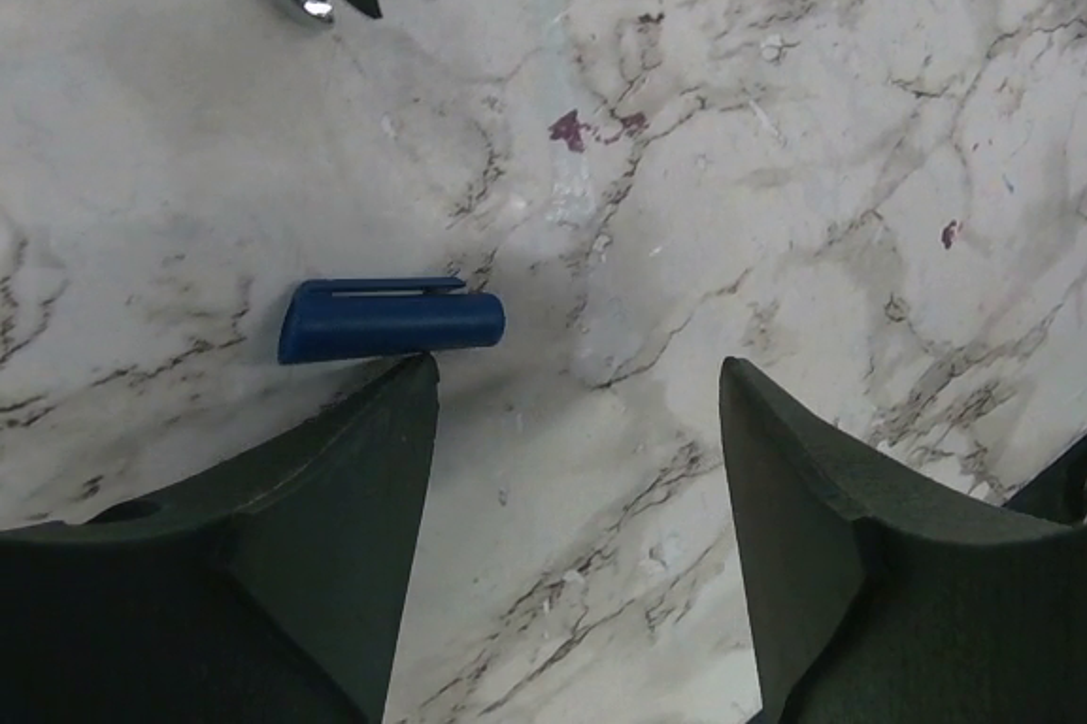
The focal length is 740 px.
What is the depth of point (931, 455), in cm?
27.4
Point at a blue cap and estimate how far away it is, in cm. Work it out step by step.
Location: (336, 319)
Endpoints: (283, 324), (503, 308)
Span in pixels = √((503 - 283)² + (324 - 308)²) = 221 px
Physical span ≈ 4.2 cm
Depth = focal length · physical span / span in pixels = 740 · 4.2 / 221 = 14.1 cm
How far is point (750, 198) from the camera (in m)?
0.19
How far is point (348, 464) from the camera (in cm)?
9.7
